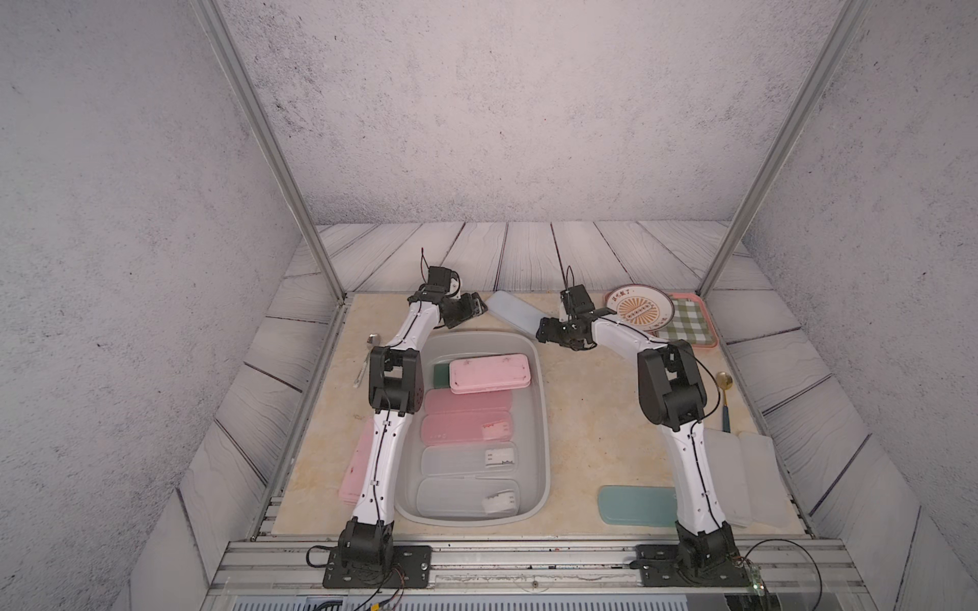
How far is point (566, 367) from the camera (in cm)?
106.1
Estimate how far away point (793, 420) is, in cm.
90.0
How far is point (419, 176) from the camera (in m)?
0.980
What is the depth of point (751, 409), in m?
1.023
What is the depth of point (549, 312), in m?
1.181
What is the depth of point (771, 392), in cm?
96.4
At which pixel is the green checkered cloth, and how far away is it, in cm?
(690, 321), 114.3 cm
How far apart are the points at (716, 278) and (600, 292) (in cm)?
35.0
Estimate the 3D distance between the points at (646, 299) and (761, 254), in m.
0.315
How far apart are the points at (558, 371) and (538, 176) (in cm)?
51.4
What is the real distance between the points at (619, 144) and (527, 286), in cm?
49.8
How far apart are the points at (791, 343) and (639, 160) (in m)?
0.569
